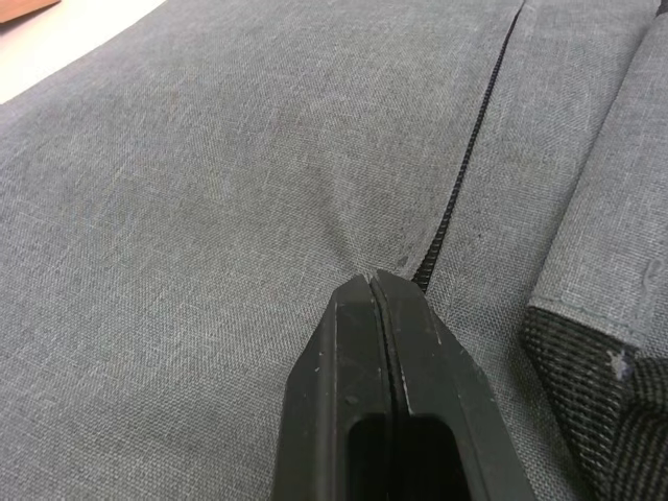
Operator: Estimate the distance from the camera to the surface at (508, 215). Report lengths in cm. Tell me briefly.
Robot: Maybe 9.9 centimeters.
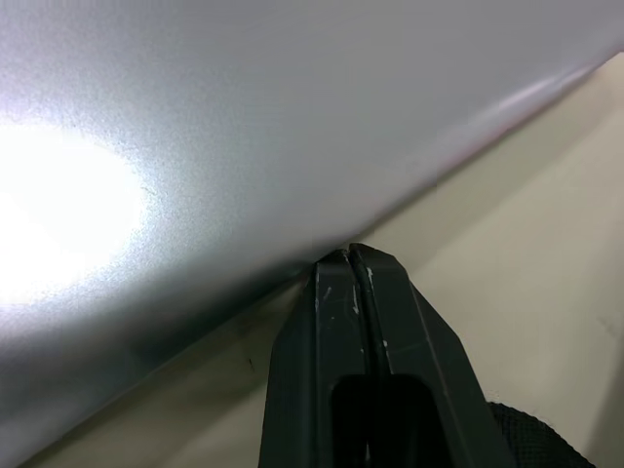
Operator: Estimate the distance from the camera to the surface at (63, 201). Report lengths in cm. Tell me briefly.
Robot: Maybe 6.5 centimeters.
